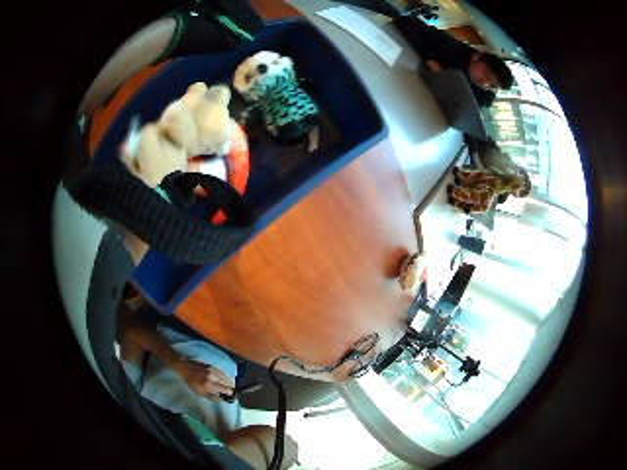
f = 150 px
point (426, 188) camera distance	39.7 cm
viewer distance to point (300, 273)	27.0 cm
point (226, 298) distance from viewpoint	21.9 cm
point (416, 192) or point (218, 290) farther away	point (416, 192)
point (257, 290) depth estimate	24.1 cm
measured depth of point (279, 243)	24.1 cm
